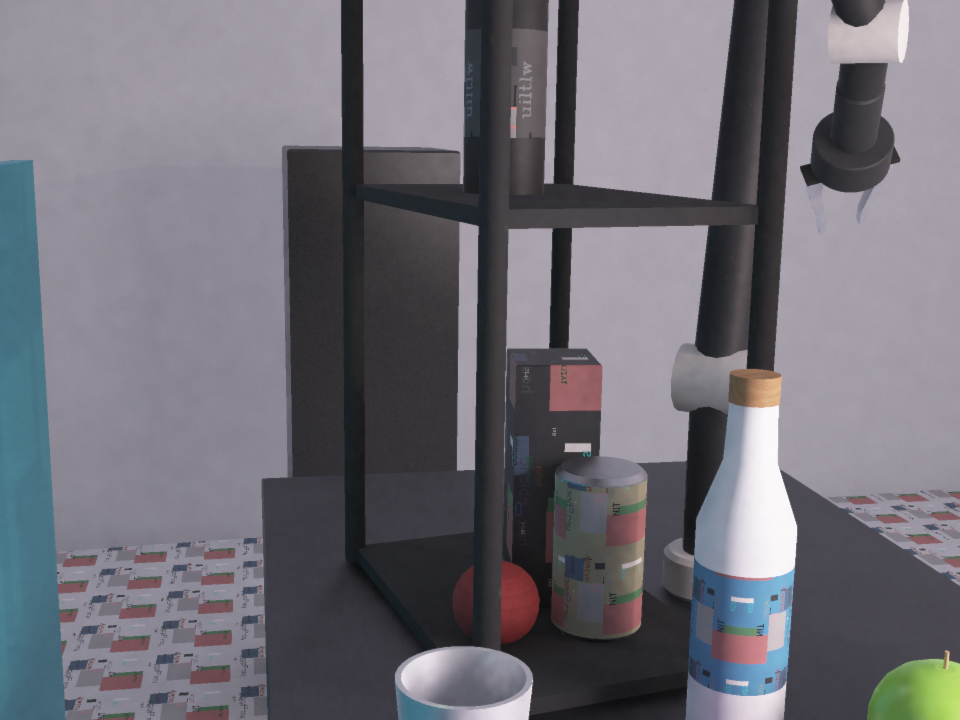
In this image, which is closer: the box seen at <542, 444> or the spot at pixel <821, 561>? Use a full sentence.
Between the box seen at <542, 444> and the spot at pixel <821, 561>, the one that comes first in depth is the box seen at <542, 444>.
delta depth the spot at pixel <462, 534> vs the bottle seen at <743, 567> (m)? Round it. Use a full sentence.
Seen from the camera, the spot at pixel <462, 534> lies further off than the bottle seen at <743, 567> by about 0.37m.
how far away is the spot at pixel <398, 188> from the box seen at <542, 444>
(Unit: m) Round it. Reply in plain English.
Straight-line distance, the box seen at <542, 444> to the spot at pixel <398, 188>: 0.23m.
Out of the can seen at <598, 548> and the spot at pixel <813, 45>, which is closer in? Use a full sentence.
Between the can seen at <598, 548> and the spot at pixel <813, 45>, the one closer to the camera is the can seen at <598, 548>.
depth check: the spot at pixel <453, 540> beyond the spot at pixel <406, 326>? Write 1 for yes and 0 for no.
0
